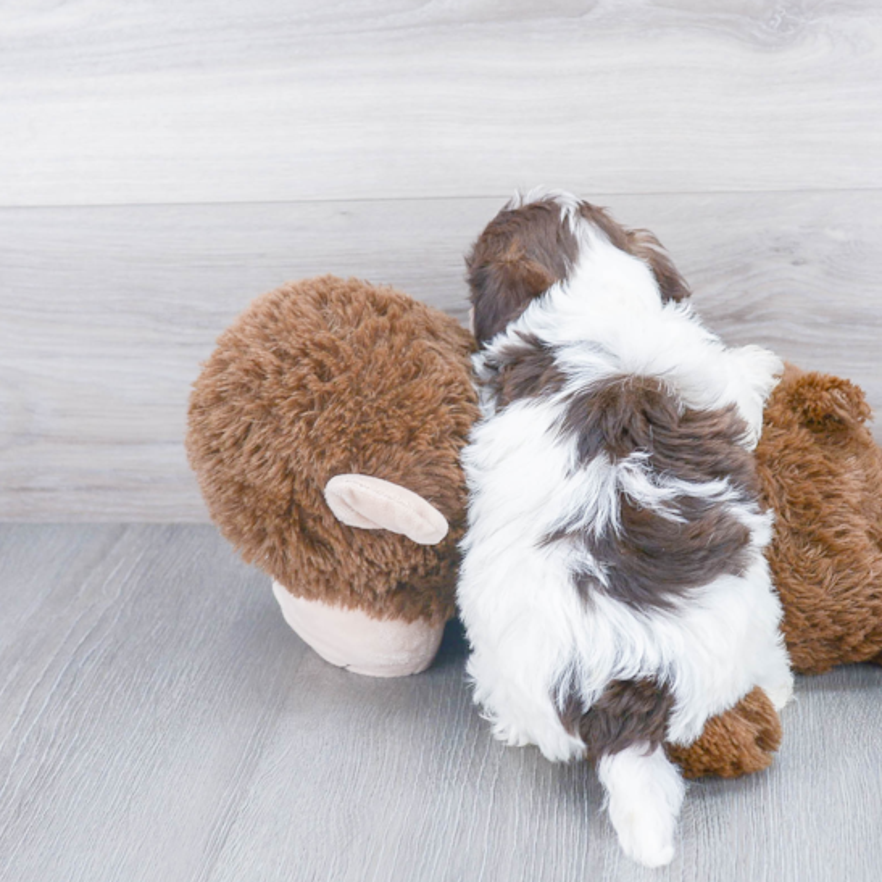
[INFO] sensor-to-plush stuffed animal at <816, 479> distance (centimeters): 60.6
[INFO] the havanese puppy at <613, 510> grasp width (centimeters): 11.7
